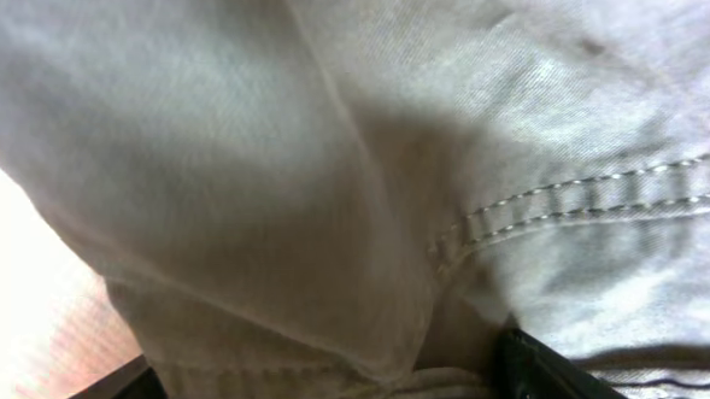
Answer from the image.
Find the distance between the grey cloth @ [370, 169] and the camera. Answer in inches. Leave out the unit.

3.1

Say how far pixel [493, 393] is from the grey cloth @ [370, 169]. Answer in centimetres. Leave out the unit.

5.8

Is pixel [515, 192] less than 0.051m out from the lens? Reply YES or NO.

NO.

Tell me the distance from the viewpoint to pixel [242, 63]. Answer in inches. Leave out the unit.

2.7

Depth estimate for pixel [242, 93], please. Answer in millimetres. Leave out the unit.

69

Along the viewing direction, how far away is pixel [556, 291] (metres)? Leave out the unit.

0.087

